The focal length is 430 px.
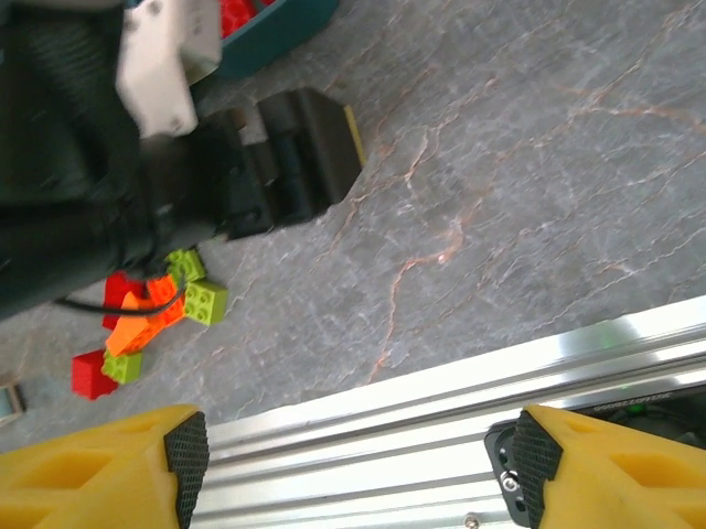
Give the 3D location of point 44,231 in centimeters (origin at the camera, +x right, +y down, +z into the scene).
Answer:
(-10.5, -1.0, 14.3)

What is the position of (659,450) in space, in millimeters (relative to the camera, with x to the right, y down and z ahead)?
(49, 31, 69)

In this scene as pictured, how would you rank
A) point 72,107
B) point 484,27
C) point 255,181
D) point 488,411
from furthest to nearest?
point 488,411
point 484,27
point 255,181
point 72,107

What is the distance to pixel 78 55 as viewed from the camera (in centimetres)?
11.2

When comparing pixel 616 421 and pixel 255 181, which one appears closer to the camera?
pixel 255 181

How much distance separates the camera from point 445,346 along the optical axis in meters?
0.320

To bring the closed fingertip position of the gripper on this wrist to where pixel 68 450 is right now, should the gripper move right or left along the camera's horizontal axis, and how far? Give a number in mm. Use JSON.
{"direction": "left", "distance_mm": 47}

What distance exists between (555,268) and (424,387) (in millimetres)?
130

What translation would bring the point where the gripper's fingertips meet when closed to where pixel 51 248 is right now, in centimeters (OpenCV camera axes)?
(-10.4, -3.9, 5.2)

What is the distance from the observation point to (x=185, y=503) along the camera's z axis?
83mm

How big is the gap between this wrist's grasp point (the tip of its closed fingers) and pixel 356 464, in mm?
299

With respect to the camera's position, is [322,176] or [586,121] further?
[586,121]

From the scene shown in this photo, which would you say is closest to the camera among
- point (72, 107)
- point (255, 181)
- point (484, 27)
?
point (72, 107)

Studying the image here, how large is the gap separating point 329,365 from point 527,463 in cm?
28.5

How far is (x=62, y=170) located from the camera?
0.125 m

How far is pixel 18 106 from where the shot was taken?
0.108 meters

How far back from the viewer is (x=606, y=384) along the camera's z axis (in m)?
0.279

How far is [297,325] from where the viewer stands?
371 mm

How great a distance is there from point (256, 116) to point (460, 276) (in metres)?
0.219

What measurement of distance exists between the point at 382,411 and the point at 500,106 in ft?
0.804

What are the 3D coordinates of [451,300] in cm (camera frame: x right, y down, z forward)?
(6.9, 2.9, 31.5)

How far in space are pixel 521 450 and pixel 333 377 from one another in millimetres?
283

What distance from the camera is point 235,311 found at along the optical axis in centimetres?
39.7

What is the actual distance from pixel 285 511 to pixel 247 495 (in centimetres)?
4.3

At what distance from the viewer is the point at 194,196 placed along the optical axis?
19.4 centimetres

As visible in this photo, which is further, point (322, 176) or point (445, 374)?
point (445, 374)

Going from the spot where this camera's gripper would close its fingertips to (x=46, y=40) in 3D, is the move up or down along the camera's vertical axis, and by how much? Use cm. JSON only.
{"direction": "up", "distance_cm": 9.0}
